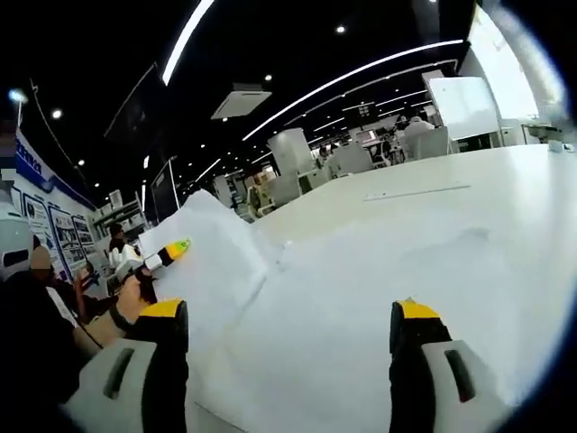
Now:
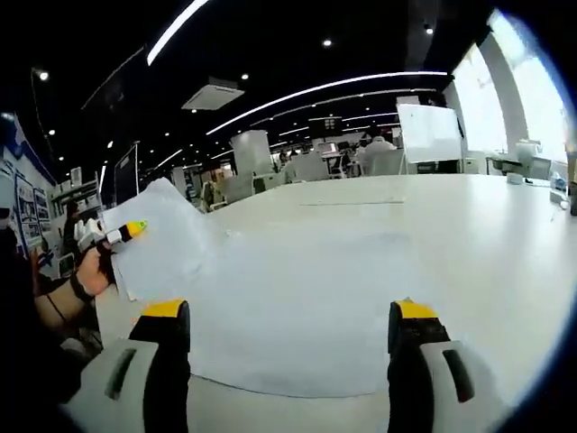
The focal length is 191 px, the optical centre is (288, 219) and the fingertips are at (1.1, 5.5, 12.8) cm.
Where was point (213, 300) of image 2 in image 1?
[269, 324]
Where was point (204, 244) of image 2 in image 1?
[255, 259]
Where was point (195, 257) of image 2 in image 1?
[246, 276]
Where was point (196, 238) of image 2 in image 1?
[246, 254]
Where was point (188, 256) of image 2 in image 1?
[239, 275]
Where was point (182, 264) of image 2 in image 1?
[233, 285]
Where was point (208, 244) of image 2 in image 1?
[260, 259]
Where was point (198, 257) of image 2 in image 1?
[250, 276]
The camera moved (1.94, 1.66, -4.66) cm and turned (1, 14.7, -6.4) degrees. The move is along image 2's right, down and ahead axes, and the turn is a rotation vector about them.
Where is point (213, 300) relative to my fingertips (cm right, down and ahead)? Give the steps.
Match in image 1: (269, 324)
Lens distortion: too large to triangulate
Estimated depth ≈ 19.7 cm
Right of the camera ≈ -8.9 cm
Down from the camera ≈ 9.6 cm
From the fingertips = (right, down, depth) - fingertips = (-8.9, 9.6, 19.7) - (1.1, 5.5, 12.8) = (-10.0, 4.1, 6.9) cm
Between the fingers? no
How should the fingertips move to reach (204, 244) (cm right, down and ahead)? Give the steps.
Match in image 1: (255, 259)
Lens distortion: small
With the camera's turn undone = (255, 259) rotated by (-1, -14.7, 6.4) degrees = (196, 259)
Disparity in y = 259 - 244 = 15 px
Pixels from centre = 259 - 219 = 40 px
Depth = (focal length · move down - pixels from centre · move ahead) / disparity = (191 · 1.66 - 40 · (-4.66)) / 15 = (317.06 - (-186.4)) / 15 = 503.46 / 15 = 33.6 cm
Right of the camera ≈ -16.1 cm
Down from the camera ≈ 4.7 cm
From the fingertips = (right, down, depth) - fingertips = (-16.1, 4.7, 33.6) - (1.1, 5.5, 12.8) = (-17.2, -0.8, 20.8) cm
Between the fingers? no
